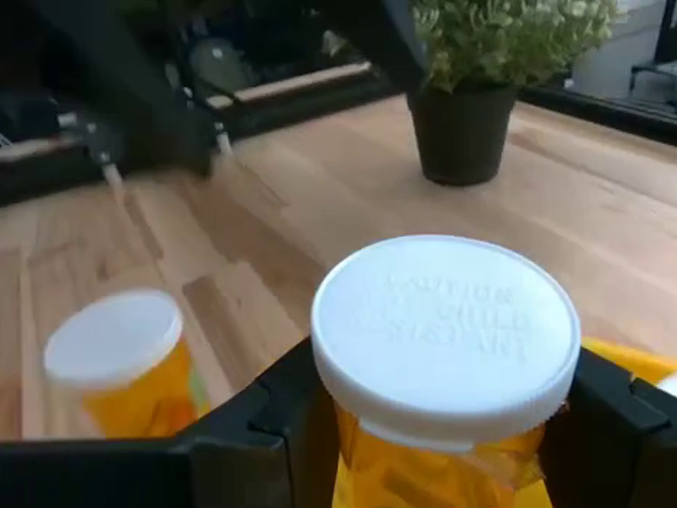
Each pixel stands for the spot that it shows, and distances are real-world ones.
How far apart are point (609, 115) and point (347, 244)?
0.30 m

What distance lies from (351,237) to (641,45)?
13.613 ft

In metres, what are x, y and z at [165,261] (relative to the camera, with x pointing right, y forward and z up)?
(-0.117, 0.338, -0.006)

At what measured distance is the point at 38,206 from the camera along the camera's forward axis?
0.44 metres

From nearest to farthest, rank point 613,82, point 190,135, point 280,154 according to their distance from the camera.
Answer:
1. point 190,135
2. point 280,154
3. point 613,82

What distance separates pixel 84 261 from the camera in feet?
1.16

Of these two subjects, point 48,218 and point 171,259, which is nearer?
point 171,259

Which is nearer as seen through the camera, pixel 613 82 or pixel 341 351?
pixel 341 351

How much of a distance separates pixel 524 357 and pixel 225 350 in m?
0.21

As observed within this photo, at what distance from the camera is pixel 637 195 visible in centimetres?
32.6

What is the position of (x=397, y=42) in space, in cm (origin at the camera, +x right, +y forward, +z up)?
(1.8, 14.3, 6.5)

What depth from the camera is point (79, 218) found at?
0.41m

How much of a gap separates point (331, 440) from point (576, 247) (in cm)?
25.6

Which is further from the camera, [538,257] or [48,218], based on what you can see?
[48,218]

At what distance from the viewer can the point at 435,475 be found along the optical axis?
70mm

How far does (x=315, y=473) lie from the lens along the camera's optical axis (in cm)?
7.6

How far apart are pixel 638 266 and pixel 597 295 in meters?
0.04

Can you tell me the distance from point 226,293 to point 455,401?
25.1cm

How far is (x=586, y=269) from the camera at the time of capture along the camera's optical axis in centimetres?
26.7

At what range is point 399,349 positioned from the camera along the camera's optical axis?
0.07m

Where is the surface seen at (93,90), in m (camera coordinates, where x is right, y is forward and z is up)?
(-0.061, 0.125, 0.041)

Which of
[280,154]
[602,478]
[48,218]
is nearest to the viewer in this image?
[602,478]

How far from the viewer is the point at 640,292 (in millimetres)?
244
